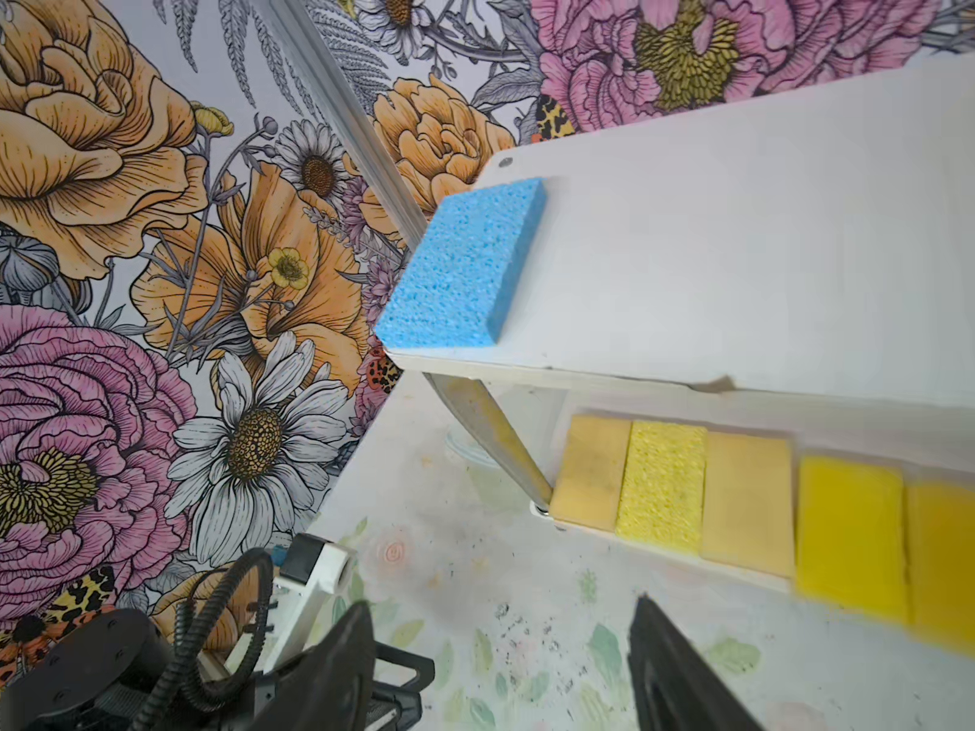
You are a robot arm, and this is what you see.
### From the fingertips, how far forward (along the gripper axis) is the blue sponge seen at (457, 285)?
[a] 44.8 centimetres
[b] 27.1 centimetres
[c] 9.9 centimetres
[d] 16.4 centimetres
d

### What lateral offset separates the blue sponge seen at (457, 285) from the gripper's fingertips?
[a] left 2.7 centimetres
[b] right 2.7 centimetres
a

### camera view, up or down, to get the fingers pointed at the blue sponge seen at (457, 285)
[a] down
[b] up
b

